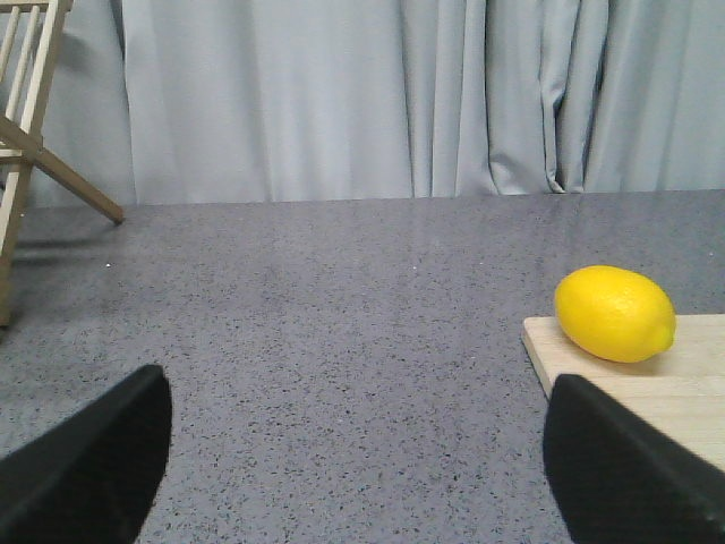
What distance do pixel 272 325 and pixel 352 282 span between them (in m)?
0.10

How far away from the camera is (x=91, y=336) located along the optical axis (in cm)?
49.3

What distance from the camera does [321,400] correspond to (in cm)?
41.4

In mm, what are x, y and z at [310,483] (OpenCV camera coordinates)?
(-32, 145, 348)

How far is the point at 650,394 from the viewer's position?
38.4 cm

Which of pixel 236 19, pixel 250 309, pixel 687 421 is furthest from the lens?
pixel 236 19

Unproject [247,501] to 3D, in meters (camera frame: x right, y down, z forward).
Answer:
(-0.069, 0.151, 0.337)

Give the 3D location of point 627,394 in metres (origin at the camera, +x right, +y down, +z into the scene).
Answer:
(0.180, 0.099, 0.384)

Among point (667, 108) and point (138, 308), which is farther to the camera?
point (667, 108)

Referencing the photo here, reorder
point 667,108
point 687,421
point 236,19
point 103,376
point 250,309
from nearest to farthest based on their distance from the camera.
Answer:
1. point 687,421
2. point 103,376
3. point 250,309
4. point 236,19
5. point 667,108

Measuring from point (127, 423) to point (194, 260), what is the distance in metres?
0.55

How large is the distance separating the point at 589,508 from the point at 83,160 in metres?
0.77

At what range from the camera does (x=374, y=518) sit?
0.33 meters

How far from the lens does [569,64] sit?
0.69 metres

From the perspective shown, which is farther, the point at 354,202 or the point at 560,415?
the point at 354,202

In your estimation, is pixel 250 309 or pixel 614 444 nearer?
pixel 614 444

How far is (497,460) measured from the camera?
0.36 meters

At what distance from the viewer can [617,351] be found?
15.34 inches

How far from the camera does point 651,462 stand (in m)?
0.08

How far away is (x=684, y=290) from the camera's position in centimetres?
54.2

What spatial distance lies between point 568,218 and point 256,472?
50.3 cm

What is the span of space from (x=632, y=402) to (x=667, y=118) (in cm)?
52.0

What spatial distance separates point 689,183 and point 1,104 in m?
0.89
